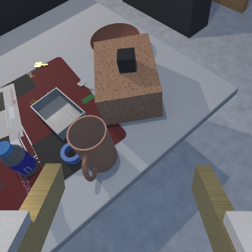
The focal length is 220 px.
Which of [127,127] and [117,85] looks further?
[127,127]

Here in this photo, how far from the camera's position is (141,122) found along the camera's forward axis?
0.55m

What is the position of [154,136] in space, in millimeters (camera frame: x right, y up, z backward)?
(70, -26, -523)

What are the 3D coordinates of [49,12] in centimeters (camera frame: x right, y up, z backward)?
(-30.2, 45.1, -89.1)

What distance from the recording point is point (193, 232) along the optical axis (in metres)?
0.98

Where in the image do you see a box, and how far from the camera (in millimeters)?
(126,87), 489 millimeters

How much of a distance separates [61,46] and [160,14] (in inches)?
50.85

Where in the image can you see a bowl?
[113,32]

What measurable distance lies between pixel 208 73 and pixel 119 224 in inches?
31.44

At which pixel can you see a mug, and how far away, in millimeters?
(89, 137), 498 millimeters

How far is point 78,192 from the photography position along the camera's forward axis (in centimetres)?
48.0

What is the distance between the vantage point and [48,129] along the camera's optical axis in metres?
0.58

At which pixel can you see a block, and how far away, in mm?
(126, 60), 483 mm

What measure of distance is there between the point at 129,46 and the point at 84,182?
349 millimetres

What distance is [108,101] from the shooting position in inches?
18.93

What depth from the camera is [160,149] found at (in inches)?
19.81

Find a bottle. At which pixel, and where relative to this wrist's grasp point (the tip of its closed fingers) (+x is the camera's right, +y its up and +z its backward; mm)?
(17, 158), offset (-221, -42, -351)

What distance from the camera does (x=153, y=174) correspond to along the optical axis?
3.775ft

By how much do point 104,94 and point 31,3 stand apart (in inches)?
24.45

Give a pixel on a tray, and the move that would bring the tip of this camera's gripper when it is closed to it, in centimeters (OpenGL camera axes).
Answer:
[57, 111], offset (-18.4, 6.2, -49.6)

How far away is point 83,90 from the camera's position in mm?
633
